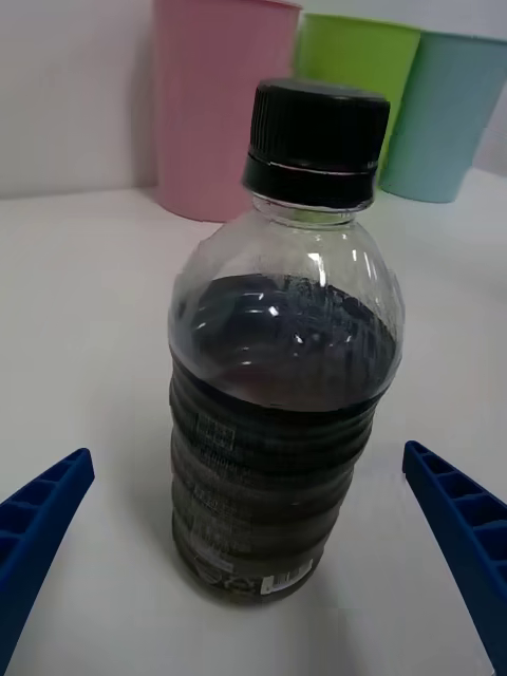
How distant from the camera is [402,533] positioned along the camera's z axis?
0.651ft

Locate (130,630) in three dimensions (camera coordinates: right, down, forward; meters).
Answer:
(-0.046, 0.111, 0.157)

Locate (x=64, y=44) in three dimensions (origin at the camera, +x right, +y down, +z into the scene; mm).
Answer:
(-209, -331, 460)

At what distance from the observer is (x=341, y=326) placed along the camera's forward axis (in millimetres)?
101

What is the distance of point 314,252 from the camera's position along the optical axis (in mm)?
98

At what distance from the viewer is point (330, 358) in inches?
3.99

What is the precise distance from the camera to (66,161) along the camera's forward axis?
52.4cm

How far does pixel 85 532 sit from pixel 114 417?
0.07m

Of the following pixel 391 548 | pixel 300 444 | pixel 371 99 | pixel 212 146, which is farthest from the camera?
pixel 212 146

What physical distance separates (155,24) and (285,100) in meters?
0.46

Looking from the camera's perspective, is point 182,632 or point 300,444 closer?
point 300,444

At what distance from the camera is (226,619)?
0.534 feet

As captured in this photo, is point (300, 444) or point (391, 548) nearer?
point (300, 444)

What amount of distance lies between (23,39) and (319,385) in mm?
541

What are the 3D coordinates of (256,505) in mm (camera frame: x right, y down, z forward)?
(1, 50, 125)

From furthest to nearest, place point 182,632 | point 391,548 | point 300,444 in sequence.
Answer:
point 391,548
point 182,632
point 300,444

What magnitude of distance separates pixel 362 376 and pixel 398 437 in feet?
0.53

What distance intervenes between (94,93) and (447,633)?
1.971 feet

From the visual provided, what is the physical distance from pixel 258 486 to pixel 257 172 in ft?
0.28

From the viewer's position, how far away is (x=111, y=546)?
0.18 m

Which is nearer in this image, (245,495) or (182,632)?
(245,495)

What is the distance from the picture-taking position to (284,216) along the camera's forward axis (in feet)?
0.31

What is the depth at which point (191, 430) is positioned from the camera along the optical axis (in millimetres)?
124
